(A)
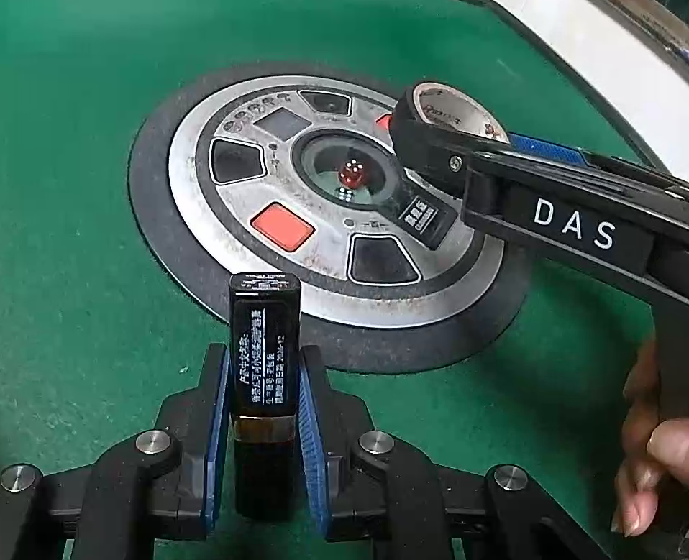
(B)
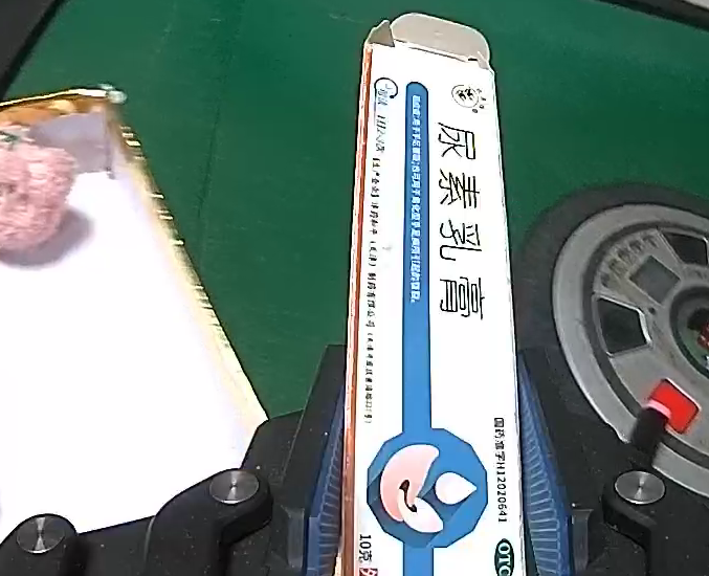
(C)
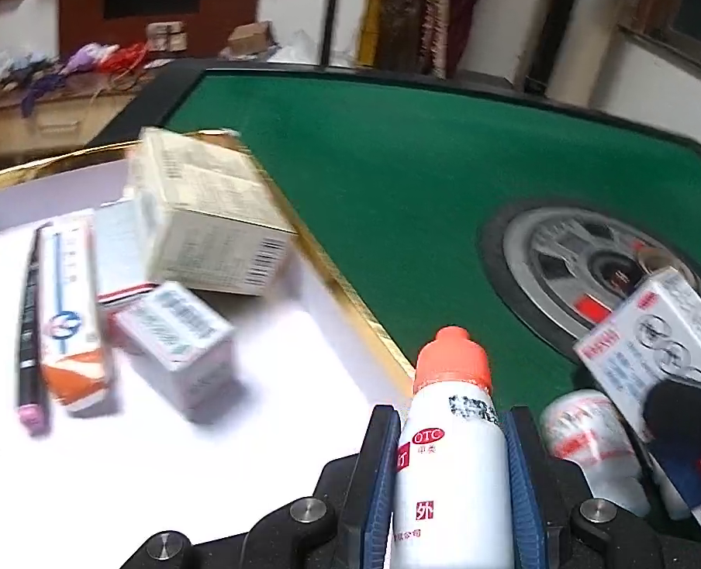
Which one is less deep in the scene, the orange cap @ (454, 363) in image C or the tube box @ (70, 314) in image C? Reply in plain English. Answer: Of the orange cap @ (454, 363) in image C and the tube box @ (70, 314) in image C, the lower depth value goes to the orange cap.
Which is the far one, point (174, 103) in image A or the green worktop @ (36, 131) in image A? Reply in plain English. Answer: Looking at point (174, 103) in image A and the green worktop @ (36, 131) in image A, the one further back is point (174, 103) in image A.
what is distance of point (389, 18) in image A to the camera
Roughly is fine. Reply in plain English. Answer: The depth at point (389, 18) in image A is 17in.
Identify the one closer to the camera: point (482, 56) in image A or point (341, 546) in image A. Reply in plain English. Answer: Of point (482, 56) in image A and point (341, 546) in image A, the shallower in depth is point (341, 546) in image A.
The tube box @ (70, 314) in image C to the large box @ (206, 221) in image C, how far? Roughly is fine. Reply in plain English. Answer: Measured point to point, the tube box @ (70, 314) in image C and the large box @ (206, 221) in image C are 3in apart.
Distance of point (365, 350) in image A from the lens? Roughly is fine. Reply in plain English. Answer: Along the camera's viewing axis, point (365, 350) in image A is 7in out.
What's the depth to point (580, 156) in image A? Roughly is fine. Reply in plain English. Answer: Seen from the camera, point (580, 156) in image A lies at a depth of 7in.
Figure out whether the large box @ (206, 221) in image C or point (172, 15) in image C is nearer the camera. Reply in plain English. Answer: Looking at point (172, 15) in image C and the large box @ (206, 221) in image C, the camera sits closer to the large box @ (206, 221) in image C.
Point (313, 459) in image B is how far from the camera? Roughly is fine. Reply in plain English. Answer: As far as I can tell, point (313, 459) in image B is 4in from the camera.
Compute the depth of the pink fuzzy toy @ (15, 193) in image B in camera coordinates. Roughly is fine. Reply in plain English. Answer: The pink fuzzy toy @ (15, 193) in image B is at a depth of 9in.
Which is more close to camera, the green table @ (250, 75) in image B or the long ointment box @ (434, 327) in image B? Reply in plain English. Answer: For the green table @ (250, 75) in image B versus the long ointment box @ (434, 327) in image B, closer to the camera is the long ointment box.
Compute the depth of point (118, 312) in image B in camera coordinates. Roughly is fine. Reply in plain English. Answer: From where the picture was taken, point (118, 312) in image B is about 10in away.
